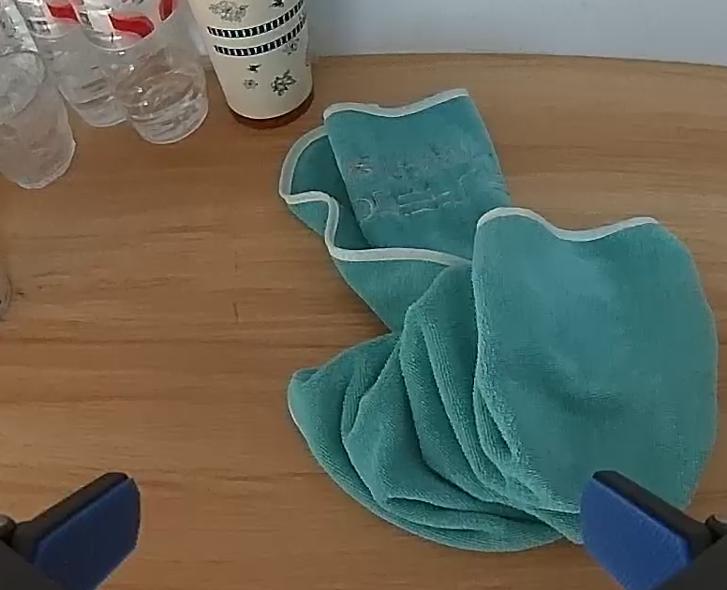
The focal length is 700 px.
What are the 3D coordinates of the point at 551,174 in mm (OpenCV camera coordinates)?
(129, -83, 465)

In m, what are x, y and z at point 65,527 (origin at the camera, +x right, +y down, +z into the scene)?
(-0.048, 0.038, 0.101)

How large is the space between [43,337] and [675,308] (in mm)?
392

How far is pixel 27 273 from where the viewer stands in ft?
1.51

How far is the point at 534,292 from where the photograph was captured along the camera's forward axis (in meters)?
0.34

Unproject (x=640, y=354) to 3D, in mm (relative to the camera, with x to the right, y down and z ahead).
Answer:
(142, 30, 338)

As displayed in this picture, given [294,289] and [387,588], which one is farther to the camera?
[294,289]

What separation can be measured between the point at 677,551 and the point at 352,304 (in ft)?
1.11

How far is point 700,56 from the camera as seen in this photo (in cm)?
50.2

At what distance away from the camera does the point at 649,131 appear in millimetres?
479

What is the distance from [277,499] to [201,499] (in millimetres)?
44

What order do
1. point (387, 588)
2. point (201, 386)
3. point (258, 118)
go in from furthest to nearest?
point (258, 118) > point (201, 386) > point (387, 588)

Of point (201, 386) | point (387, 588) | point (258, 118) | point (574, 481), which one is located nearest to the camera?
point (574, 481)

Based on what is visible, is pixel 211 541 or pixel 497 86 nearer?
pixel 211 541

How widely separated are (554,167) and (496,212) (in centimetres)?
13.6

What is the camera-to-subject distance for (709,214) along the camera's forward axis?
1.451ft

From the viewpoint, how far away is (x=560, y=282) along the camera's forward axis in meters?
0.35

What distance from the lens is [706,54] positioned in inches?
19.66

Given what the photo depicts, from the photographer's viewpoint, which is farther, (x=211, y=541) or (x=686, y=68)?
(x=686, y=68)

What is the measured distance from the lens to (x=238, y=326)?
42.8cm

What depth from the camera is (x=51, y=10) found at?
40.5cm

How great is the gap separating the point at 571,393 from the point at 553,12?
1.003ft

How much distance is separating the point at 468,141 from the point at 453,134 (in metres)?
0.01
